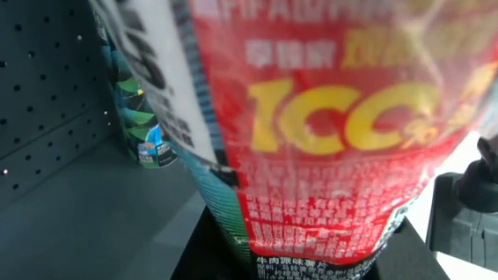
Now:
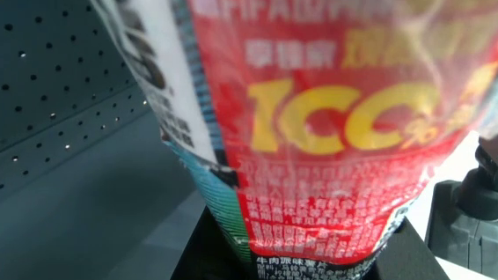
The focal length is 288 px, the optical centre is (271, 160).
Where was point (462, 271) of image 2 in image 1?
[464, 265]
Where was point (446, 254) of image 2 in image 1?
[449, 248]
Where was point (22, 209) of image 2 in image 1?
[14, 224]
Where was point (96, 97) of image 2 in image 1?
[85, 104]
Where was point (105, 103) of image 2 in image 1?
[95, 110]
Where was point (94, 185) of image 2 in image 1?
[88, 195]
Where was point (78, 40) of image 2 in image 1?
[62, 47]
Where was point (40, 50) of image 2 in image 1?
[23, 59]
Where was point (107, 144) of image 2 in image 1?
[100, 152]
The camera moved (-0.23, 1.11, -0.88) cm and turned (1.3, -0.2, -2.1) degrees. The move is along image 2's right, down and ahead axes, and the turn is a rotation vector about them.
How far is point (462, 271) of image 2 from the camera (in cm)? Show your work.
In image 1: (464, 265)
Lens distortion: small
Without the rotation = (464, 265) rotated by (-1.3, 0.2, 2.1) degrees = (463, 280)
Shift in y = 280 - 271 = 9 px, too small to triangulate
Estimated depth ≈ 43.8 cm
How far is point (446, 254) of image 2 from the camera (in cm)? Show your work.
In image 1: (449, 248)
Lens distortion: small
Without the rotation = (449, 248) rotated by (-1.3, 0.2, 2.1) degrees = (448, 262)
Shift in y = 262 - 254 = 8 px, too small to triangulate
Estimated depth ≈ 45.8 cm
